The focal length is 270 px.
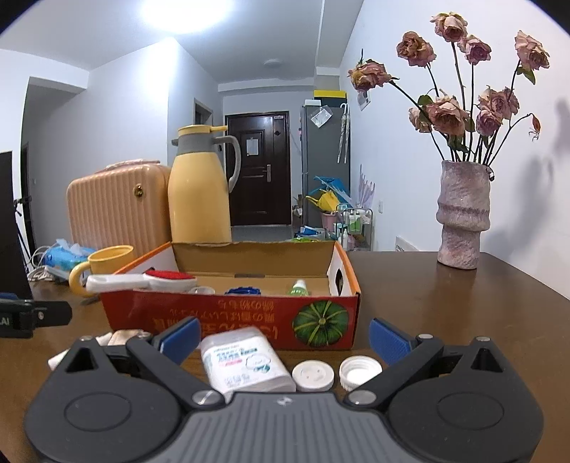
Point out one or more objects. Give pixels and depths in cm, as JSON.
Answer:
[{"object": "red cardboard box", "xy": [249, 320], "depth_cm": 27.1}, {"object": "wipes pack", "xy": [66, 258], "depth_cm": 43.8}]

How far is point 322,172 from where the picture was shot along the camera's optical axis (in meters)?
3.042

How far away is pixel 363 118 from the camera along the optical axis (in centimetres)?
224.4

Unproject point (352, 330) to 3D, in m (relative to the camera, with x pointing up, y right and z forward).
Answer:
(-0.106, 0.074, 0.266)

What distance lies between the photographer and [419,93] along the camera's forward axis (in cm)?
107.7

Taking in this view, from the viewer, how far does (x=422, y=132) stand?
1.831 feet

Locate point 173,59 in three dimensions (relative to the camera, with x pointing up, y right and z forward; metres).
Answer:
(2.096, -1.304, 2.478)

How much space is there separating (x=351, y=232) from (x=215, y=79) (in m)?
3.742

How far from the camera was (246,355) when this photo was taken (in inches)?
8.16

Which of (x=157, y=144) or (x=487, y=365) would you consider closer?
(x=487, y=365)

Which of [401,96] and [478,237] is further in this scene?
[401,96]

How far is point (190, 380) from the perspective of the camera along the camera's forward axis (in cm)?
5.9

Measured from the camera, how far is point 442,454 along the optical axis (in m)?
0.029

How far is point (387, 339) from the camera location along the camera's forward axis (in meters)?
0.109

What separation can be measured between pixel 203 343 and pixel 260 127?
15.969ft

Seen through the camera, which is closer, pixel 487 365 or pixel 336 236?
pixel 487 365

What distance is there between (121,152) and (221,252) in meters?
2.940

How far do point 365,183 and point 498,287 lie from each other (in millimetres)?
2005
